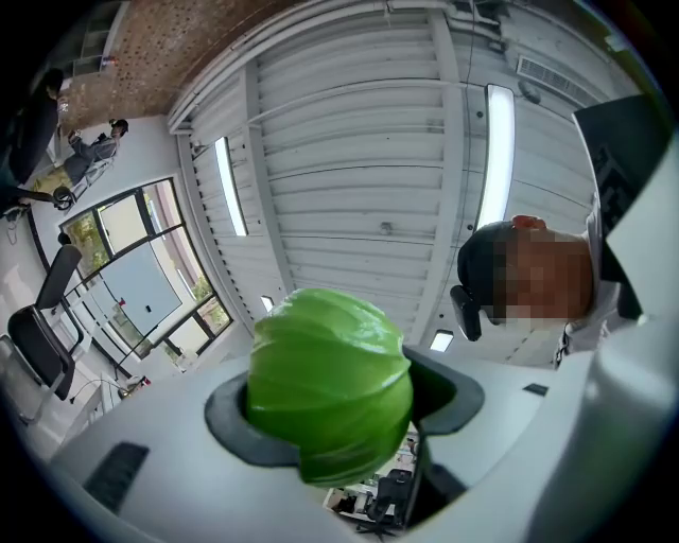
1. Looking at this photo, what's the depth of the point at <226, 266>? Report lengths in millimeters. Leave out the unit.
2939
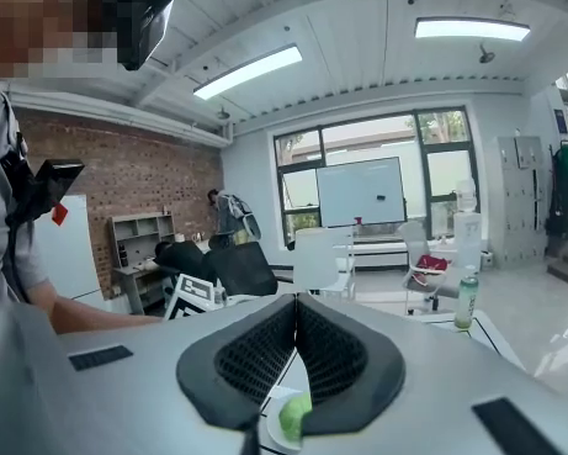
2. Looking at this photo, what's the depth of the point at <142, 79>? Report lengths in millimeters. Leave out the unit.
1476
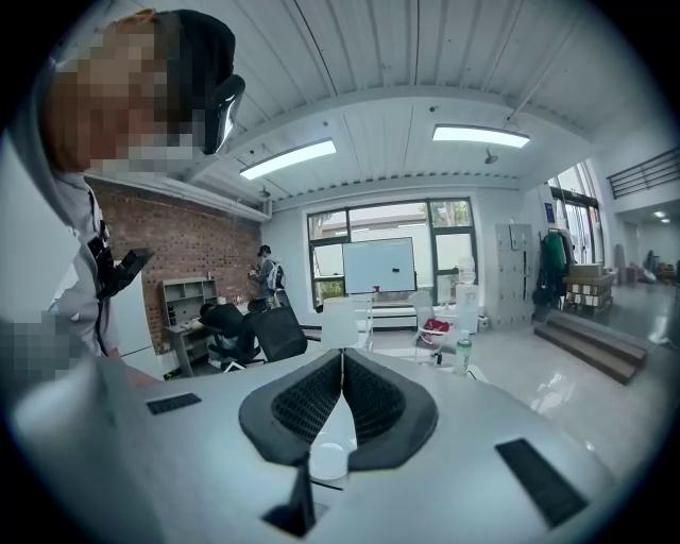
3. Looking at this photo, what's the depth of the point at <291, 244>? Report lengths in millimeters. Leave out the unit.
3362
